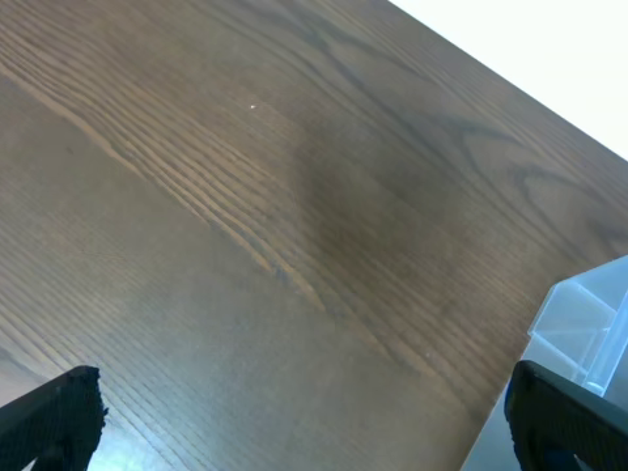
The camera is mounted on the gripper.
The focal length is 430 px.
[request] Lateral offset, tool tip to the container near (620, 332) in inches?
[reply] About 8.6 inches right, I think.
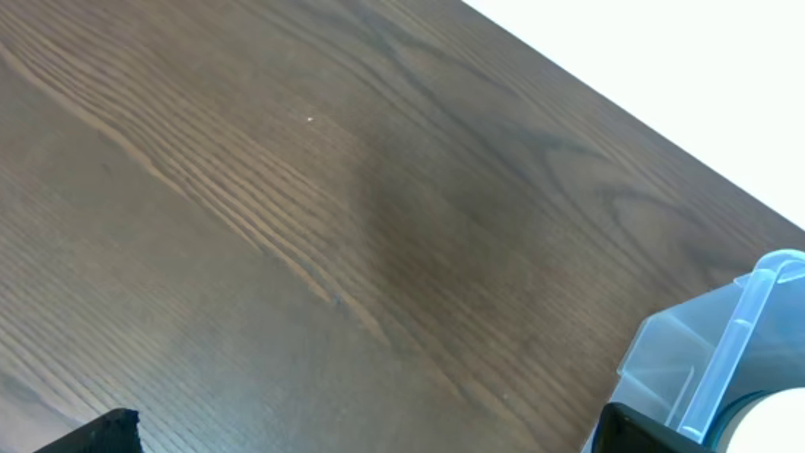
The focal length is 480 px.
[request] Lateral offset, tool tip to the container near (729, 345) in inches?
[reply] About 9.0 inches right, I think.
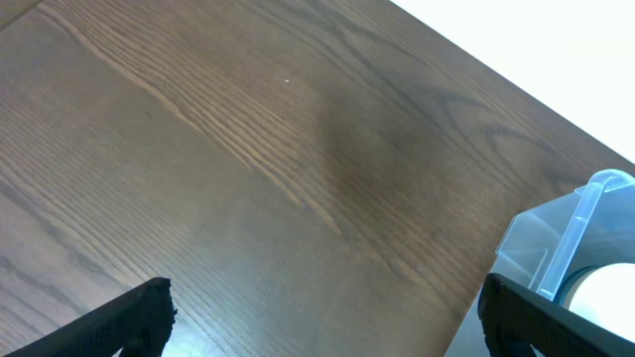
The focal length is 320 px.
[request] Lateral offset, tool tip to the container near (571, 234) in inches?
[reply] About 9.0 inches right, I think.
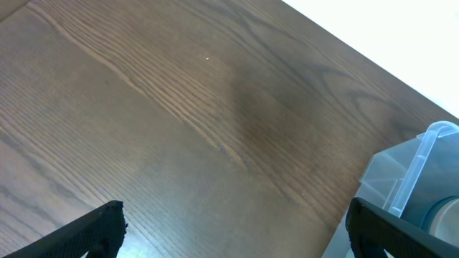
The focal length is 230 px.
[request] Lateral offset, tool tip to the container near (410, 178) in inches?
[reply] About 8.9 inches right, I think.
